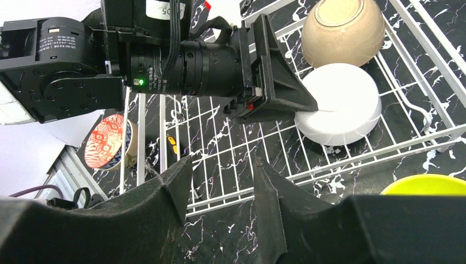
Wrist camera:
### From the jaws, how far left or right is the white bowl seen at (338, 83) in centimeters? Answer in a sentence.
The TCP must translate sideways to align with the white bowl seen at (338, 83), by 13.6 cm to the right.

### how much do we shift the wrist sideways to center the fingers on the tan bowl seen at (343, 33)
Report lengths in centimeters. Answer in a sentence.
Compared with the fingertips, the tan bowl seen at (343, 33) sits off to the side by 15.1 cm to the right.

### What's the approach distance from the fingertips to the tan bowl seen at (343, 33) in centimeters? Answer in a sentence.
Ignoring sideways offset, the tan bowl seen at (343, 33) is ahead of the fingertips along the approach axis by 20.7 cm.

